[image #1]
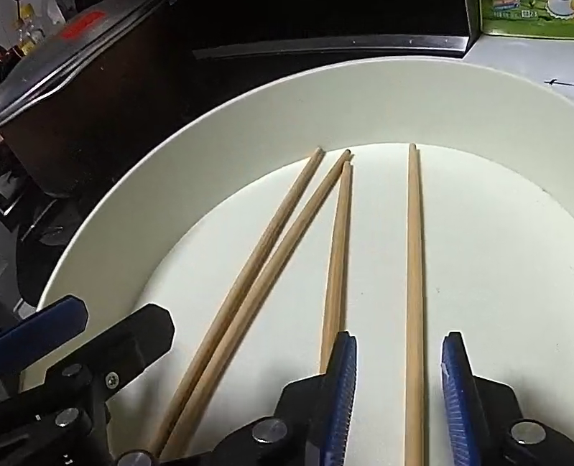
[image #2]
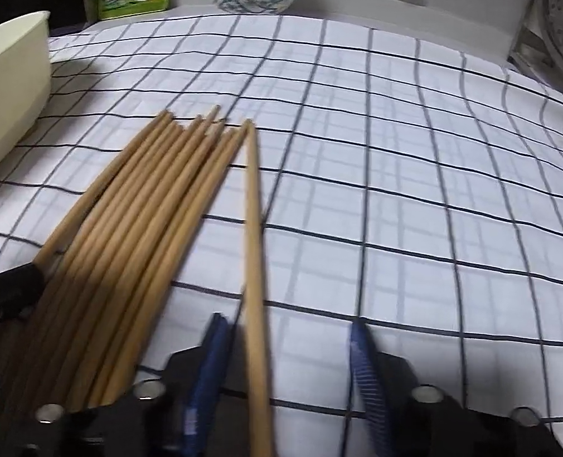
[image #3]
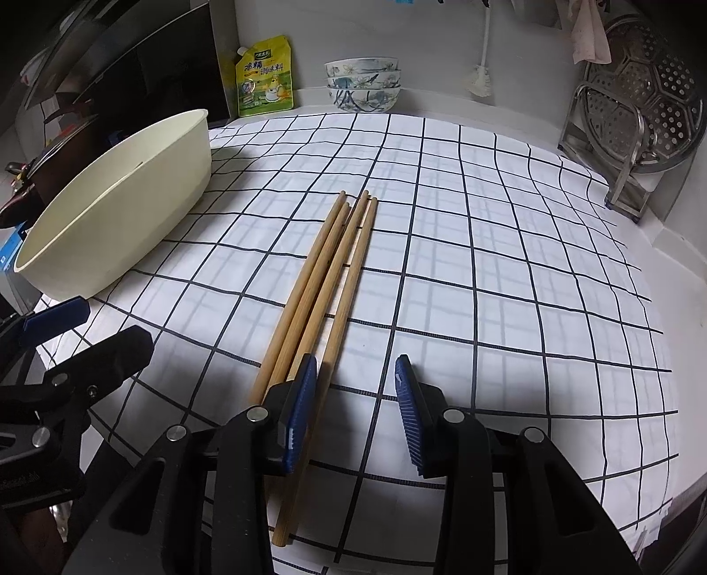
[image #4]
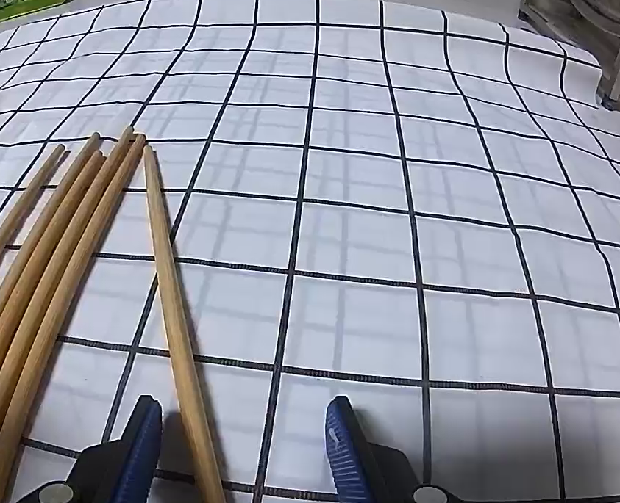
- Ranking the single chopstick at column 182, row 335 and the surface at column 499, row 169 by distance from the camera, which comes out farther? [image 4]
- The surface at column 499, row 169 is the farther one.
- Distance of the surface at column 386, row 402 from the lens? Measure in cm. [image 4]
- Close to 13.0 cm.
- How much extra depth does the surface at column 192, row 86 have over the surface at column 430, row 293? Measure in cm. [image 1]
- by 15.7 cm
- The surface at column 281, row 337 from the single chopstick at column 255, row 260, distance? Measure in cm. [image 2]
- ~3.6 cm
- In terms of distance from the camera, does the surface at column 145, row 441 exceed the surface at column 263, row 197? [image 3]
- no
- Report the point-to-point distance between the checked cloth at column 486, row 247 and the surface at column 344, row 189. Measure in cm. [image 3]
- About 13.0 cm.
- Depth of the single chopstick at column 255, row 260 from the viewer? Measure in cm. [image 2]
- About 14.6 cm.
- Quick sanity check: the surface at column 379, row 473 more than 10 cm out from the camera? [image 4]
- no
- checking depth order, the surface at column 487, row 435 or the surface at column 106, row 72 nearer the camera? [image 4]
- The surface at column 487, row 435 sits closer.
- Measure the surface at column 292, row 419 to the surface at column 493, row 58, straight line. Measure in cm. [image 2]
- Roughly 53.9 cm in a straight line.
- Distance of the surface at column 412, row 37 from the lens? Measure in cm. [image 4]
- 30.3 cm from the camera.
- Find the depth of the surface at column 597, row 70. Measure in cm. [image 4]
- Maybe 27.8 cm.
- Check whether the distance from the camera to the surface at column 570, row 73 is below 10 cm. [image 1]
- no
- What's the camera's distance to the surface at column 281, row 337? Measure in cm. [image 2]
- Estimated at 12.5 cm.
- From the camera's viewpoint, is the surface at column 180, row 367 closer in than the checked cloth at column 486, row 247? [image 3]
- yes
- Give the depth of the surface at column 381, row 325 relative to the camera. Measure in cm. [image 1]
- It's roughly 19.0 cm from the lens.
